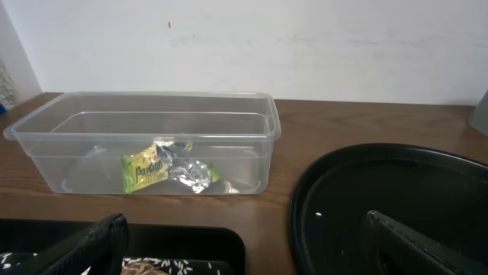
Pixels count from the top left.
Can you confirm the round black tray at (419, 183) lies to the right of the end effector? yes
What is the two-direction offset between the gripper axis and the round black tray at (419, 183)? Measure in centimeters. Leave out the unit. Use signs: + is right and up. (25.2, -14.3)
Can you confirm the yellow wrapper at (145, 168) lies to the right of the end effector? no
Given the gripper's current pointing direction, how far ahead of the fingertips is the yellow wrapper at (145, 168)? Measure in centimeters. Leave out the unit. 18.5
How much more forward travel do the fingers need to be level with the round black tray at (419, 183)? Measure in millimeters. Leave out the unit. 219
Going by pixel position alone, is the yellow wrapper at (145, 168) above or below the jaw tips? above
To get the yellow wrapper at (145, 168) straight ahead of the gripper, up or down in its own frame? down
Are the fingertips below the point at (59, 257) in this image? no
